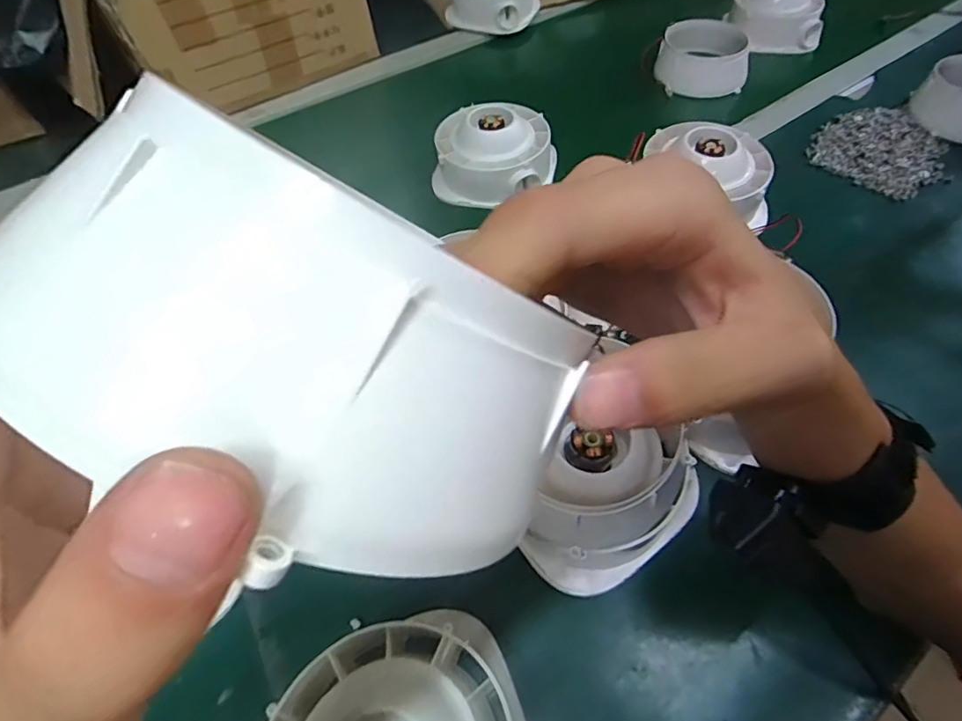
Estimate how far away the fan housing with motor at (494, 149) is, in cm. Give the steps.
Edges: (436, 155), (557, 155)
Physical size ≈ 13.8 cm
Apparent size = 557 - 436 = 121 px
Focal length ≈ 540 px
Distance from the camera = focal length · physical size / apparent size = 540 · 13.8 / 121 = 61.6 cm
